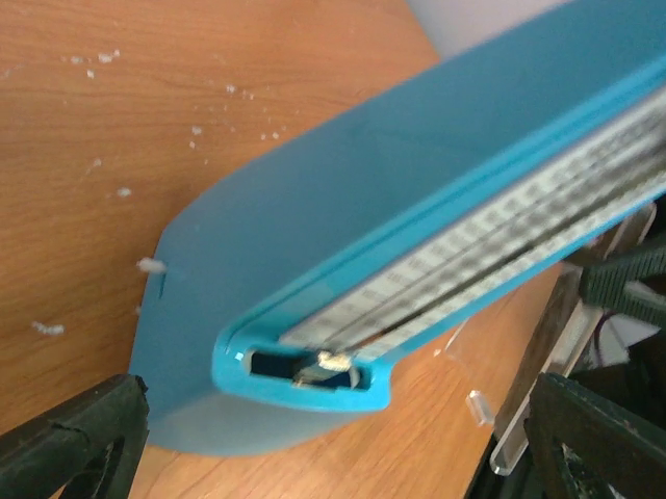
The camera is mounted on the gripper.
The spot at pixel (654, 325) from the spot at pixel (339, 257), distance (inches)? Number only. 5.3
Between the spot at pixel (149, 360) and the spot at pixel (92, 413), how far is it (inches)? Number only. 3.1
Work out how far the spot at pixel (654, 325) is from the camera's viewpoint. (Unit: inches) Number only. 6.1
how far behind the spot at pixel (339, 257), depth-wise, is the spot at pixel (103, 193) (inches)? Number only. 3.4
Is the camera more than 3.9 inches away from the spot at pixel (143, 153)? Yes or no? Yes
the depth at the spot at pixel (174, 189) (inches)? Number only. 8.6
distance from camera to the spot at pixel (149, 360) (inches)? Number only. 5.9
Kindly provide the distance between the spot at pixel (143, 153) and the spot at pixel (174, 189). (Unit: inches) Number only. 1.0
